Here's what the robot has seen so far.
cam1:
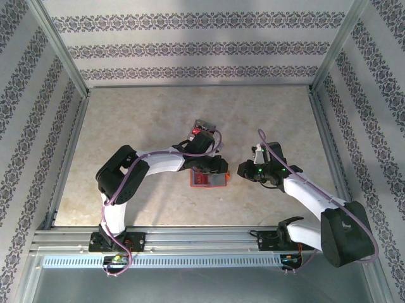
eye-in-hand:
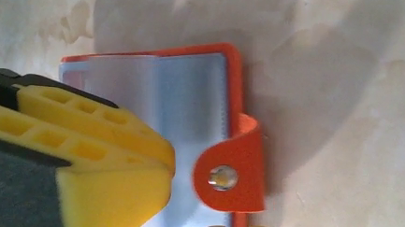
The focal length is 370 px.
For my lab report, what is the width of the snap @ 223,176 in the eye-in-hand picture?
1.1cm

